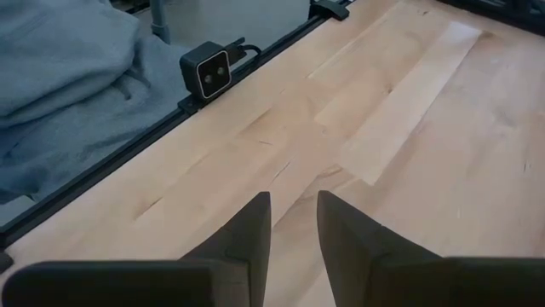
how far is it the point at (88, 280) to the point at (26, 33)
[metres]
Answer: around 0.598 metres
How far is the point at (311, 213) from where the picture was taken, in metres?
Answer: around 0.244 metres
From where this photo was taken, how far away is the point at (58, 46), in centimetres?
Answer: around 47.0 centimetres
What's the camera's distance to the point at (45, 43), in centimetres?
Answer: around 46.1 centimetres
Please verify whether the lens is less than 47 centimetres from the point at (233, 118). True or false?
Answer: true
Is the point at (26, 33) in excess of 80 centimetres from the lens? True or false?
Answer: false
